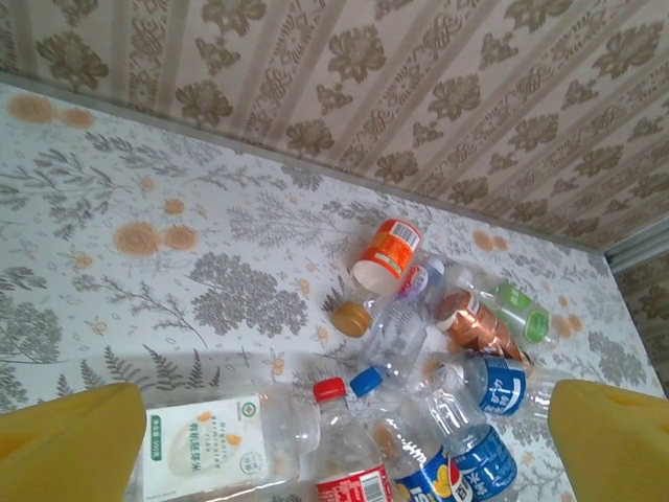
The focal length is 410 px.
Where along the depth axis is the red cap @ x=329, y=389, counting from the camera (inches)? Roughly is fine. 15
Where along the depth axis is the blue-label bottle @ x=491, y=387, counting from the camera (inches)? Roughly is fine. 18
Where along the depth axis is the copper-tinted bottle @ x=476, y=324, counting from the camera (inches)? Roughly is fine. 19
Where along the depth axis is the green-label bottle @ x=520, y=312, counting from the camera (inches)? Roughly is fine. 21
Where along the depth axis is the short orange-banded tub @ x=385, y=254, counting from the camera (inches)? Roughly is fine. 18
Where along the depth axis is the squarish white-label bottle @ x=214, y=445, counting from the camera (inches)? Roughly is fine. 12
